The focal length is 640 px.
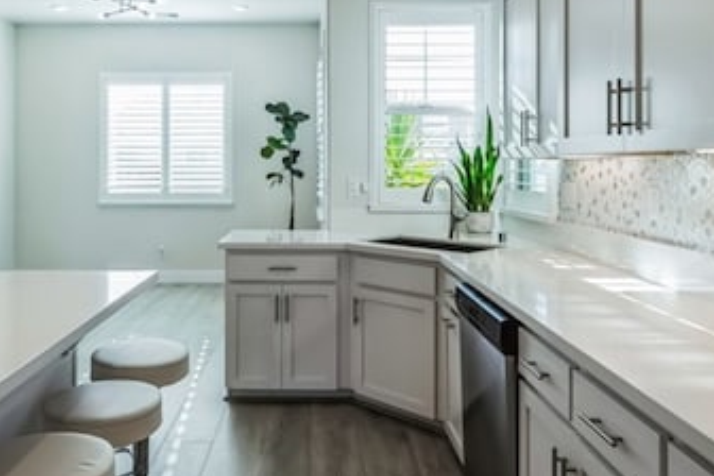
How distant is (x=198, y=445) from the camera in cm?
315

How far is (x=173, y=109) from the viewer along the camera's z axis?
682 centimetres

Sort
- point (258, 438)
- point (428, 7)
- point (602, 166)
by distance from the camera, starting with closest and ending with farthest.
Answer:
point (602, 166)
point (258, 438)
point (428, 7)

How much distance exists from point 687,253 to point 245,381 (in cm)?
239

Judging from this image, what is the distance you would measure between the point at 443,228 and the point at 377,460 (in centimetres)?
150

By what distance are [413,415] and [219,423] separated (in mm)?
989

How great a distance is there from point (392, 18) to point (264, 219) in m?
3.59

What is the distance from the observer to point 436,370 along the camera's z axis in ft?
10.6

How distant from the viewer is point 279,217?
705 centimetres

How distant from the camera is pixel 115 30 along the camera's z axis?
6638mm

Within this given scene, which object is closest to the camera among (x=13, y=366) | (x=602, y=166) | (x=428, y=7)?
(x=13, y=366)

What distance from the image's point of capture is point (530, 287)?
7.39 ft

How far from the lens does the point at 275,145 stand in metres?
6.50

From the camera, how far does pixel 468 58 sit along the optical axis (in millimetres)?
3931

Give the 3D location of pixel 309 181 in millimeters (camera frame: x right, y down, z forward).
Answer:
(-545, -636, 6994)

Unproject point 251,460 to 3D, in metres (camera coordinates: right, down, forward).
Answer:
(-0.49, 0.99, 3.02)

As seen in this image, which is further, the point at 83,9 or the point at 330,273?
the point at 83,9

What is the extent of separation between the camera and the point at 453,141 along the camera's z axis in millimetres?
3977

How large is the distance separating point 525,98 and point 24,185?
5844 mm

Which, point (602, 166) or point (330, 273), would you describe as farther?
point (330, 273)

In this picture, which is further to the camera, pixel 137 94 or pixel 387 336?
pixel 137 94

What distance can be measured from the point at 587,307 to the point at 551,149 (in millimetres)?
868

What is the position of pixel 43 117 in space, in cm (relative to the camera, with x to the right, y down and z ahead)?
(-349, -133, 671)
